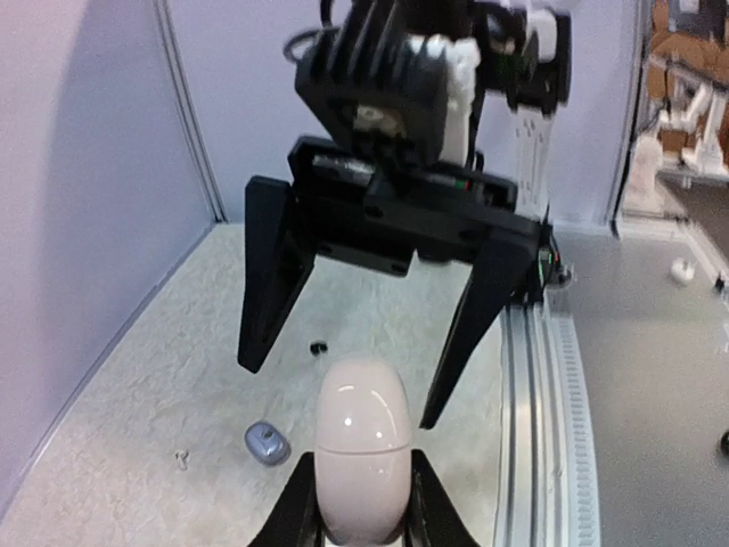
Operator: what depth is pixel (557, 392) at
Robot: 485 millimetres.
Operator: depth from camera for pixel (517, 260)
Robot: 137 millimetres.
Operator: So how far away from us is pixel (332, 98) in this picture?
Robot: 98 millimetres.
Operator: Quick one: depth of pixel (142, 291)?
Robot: 781 millimetres.
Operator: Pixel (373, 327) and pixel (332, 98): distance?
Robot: 555 millimetres.
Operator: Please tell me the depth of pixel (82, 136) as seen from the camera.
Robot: 581 millimetres.
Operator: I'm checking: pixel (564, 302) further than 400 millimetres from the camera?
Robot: Yes.
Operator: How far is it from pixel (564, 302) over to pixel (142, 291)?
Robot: 866 millimetres.
